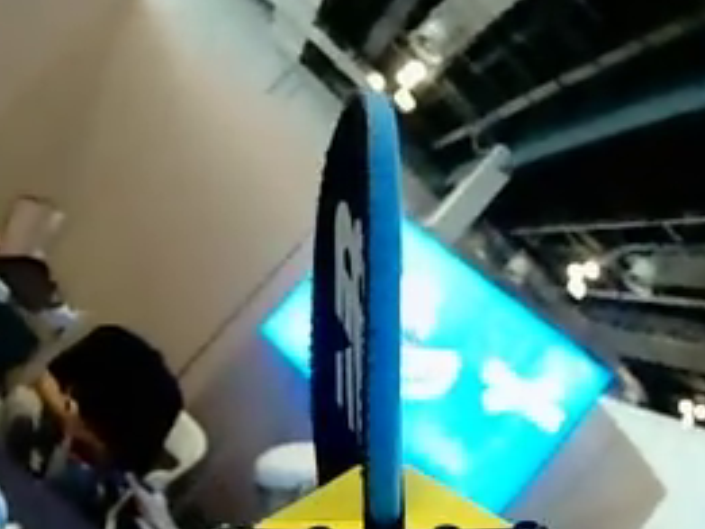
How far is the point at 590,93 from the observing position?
5.635 metres

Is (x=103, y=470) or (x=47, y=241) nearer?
(x=103, y=470)

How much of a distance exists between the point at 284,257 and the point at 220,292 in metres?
0.288

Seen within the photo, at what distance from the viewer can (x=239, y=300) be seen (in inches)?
85.50

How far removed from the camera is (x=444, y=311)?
6.054 feet

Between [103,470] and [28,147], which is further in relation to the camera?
[28,147]

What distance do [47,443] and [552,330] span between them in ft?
5.193

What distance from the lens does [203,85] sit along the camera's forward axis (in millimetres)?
2320

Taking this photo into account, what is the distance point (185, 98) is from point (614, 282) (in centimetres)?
613.8

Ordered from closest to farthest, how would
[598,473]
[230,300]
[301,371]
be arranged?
1. [301,371]
2. [230,300]
3. [598,473]

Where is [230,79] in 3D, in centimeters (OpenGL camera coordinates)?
(-53.0, 79.1, -233.5)

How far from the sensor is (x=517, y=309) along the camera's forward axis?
177.7 centimetres

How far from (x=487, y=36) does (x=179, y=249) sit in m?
5.201

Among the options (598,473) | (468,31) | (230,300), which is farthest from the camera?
(468,31)

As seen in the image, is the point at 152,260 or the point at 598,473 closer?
the point at 152,260

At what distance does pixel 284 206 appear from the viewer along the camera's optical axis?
2.244 m

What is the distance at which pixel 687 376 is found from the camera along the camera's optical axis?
612.1 centimetres

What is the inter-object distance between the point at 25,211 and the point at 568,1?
525.2cm

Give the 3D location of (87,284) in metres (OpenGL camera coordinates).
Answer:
(-1.074, -0.086, -2.145)

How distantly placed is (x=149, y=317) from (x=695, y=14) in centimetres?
488.7

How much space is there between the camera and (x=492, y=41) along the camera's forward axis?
20.137 feet

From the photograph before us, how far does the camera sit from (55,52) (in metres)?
2.303

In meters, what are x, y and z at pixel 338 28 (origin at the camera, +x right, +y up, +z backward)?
(-0.222, 3.361, -7.670)
